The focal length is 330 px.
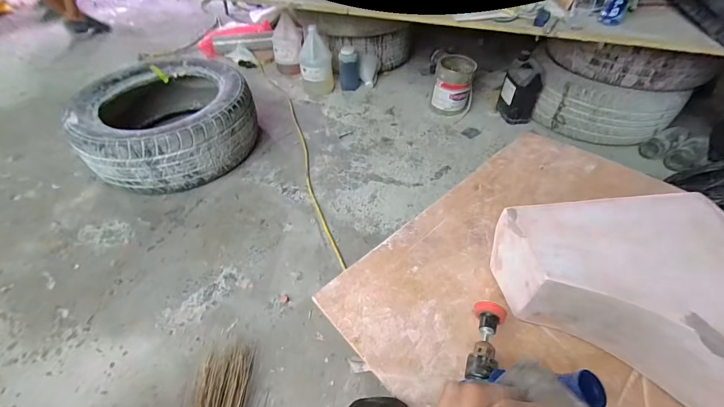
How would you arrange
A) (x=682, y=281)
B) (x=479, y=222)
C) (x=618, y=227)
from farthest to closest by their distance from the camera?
1. (x=479, y=222)
2. (x=618, y=227)
3. (x=682, y=281)

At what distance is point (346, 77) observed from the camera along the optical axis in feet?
5.38

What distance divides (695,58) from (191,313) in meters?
1.67

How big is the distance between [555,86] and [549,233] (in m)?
1.05

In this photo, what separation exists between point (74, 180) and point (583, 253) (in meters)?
1.57

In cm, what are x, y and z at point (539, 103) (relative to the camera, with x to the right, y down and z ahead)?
(75.4, -42.7, 139.2)

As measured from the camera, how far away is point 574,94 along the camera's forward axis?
1.24 m

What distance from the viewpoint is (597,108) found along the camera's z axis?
1.22m

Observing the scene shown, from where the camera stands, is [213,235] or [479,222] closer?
[479,222]

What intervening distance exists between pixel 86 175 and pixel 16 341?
2.041ft

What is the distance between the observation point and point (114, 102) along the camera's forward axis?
1.25 m

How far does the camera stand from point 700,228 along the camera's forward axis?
508mm

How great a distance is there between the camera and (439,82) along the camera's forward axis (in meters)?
1.40

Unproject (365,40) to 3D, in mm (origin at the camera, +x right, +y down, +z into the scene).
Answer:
(17, -802, 1608)

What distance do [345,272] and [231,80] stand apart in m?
1.03

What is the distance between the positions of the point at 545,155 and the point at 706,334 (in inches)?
21.19

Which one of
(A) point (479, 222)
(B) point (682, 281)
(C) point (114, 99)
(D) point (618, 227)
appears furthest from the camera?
(C) point (114, 99)

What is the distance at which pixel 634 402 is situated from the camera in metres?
0.48

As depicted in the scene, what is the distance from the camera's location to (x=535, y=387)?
0.24 meters

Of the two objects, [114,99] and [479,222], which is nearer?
[479,222]

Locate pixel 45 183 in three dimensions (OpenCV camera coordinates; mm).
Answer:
(-1195, -75, 1233)

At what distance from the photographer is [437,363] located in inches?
20.19

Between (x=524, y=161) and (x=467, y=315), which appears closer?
(x=467, y=315)
